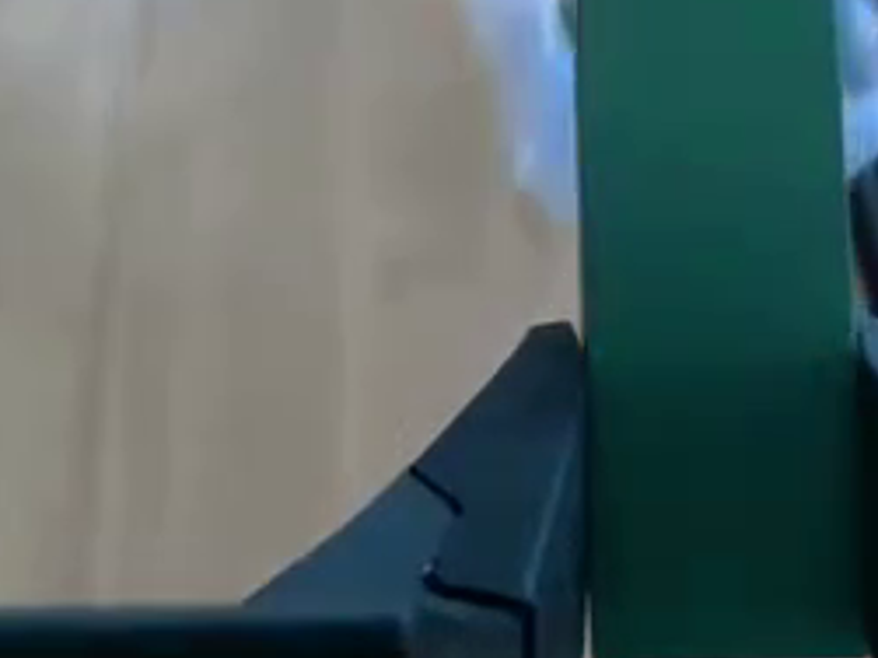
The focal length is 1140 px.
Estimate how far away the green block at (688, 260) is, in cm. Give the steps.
Real span: about 2.2 cm
Opposite edges: (581, 263), (847, 256)
Apparent span = sqrt((847 - 581)^2 + (263 - 256)^2) = 266 px
Depth = focal length * real span / apparent span = 1140 * 2.2 / 266 = 9.4 cm
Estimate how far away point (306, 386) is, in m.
0.327
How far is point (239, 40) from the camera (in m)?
0.389
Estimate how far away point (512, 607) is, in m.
0.061
